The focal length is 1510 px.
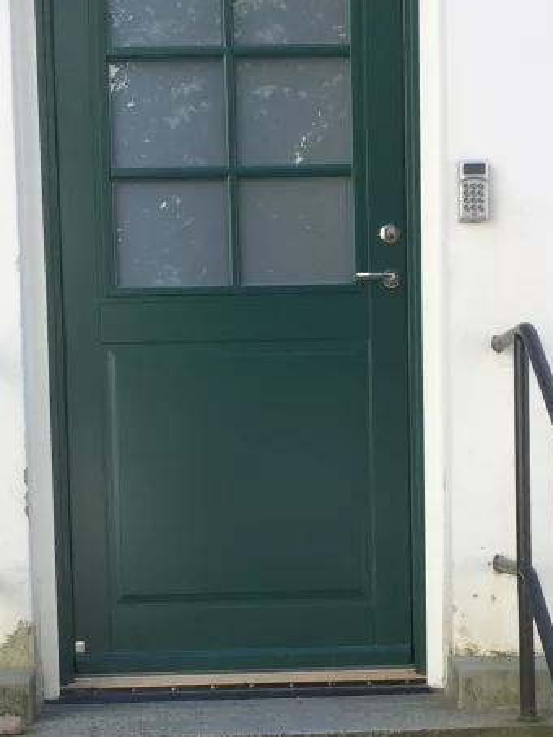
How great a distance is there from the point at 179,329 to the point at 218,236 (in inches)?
10.7

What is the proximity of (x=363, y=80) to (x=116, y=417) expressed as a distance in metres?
1.09

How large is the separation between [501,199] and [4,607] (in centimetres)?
160

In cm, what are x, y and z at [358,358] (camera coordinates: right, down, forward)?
(22, -2, 405)

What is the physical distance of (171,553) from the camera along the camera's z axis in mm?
4004

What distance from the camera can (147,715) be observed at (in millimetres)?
3633

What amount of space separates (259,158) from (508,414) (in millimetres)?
959

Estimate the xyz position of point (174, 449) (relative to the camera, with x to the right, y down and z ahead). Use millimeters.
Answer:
(-270, 217, 4017)

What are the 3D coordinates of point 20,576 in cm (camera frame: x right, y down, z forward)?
(-64, 52, 372)

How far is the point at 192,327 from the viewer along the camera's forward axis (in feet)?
13.3

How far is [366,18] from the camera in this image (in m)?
4.08

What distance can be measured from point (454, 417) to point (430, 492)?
0.94 ft

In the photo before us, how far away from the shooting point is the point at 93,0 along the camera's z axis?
404 cm

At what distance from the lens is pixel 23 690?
3.56 metres

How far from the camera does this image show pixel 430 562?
157 inches

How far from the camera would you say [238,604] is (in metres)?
4.01

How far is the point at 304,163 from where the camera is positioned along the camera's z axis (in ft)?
13.4

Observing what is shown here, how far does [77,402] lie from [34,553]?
43 centimetres
